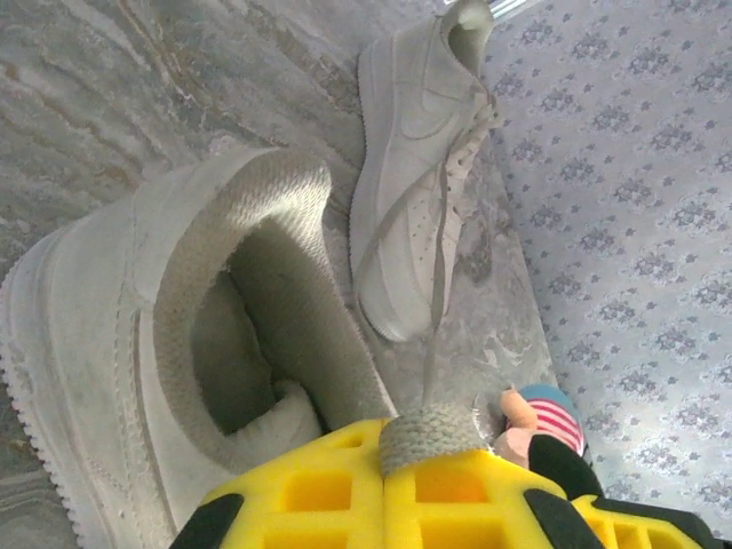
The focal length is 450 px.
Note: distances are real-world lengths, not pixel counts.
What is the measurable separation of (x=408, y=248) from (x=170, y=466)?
216 millimetres

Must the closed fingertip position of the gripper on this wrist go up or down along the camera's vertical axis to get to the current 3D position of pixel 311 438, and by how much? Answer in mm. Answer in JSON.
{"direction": "down", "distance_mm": 21}

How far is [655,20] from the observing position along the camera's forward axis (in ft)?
2.072

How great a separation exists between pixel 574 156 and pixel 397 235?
531mm

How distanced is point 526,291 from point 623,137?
27.6 centimetres

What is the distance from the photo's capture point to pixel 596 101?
0.683 m

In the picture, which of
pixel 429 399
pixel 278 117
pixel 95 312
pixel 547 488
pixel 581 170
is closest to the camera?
pixel 547 488

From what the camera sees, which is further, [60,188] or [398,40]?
[398,40]

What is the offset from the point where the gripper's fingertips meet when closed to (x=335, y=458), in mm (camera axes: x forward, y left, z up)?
(-19, 7, 5)

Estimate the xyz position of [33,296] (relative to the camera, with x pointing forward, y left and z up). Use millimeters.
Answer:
(138, 105, -7)

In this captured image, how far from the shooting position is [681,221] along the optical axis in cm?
64.2

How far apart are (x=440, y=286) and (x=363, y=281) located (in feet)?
0.176

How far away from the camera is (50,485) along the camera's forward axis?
0.155 metres

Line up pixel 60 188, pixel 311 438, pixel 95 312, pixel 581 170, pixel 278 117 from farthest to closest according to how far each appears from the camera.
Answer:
pixel 581 170 → pixel 278 117 → pixel 60 188 → pixel 311 438 → pixel 95 312

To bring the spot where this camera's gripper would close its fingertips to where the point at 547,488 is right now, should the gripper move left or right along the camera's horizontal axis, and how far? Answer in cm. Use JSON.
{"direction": "right", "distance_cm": 2.4}

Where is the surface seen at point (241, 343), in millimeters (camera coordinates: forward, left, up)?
(175, 51, -27)

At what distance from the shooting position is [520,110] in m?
0.746

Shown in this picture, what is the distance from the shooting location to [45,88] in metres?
0.183

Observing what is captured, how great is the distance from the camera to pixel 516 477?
6.6 cm

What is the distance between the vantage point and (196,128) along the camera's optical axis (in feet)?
0.792

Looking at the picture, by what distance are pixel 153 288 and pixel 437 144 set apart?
0.854ft

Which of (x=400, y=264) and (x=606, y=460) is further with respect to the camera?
(x=606, y=460)

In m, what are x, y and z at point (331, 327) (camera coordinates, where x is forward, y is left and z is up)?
(0.151, 0.014, -0.018)

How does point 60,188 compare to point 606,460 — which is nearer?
point 60,188

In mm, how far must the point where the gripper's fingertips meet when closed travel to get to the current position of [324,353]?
62

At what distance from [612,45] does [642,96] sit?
9.1cm

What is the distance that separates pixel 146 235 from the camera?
11.0 centimetres
